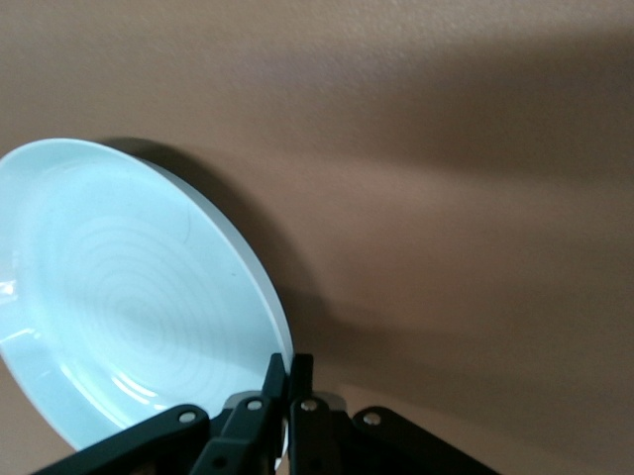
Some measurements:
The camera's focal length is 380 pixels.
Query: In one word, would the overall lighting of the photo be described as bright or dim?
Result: Dim
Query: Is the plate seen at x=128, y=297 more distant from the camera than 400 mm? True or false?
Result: false
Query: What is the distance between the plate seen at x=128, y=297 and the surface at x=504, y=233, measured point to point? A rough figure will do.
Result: about 171 mm
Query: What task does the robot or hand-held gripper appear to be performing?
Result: The gripper appears to be grasping or handling a plate by its rim.
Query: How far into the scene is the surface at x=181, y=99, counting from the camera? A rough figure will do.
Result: about 144 mm
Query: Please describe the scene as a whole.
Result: A pale, bluish-white round plate with faint concentric rings appears at the left, with its rim at the black jaws of a gripper. The background is a plain brown surface marked by soft, dark shadows. No other distinct objects are visible.
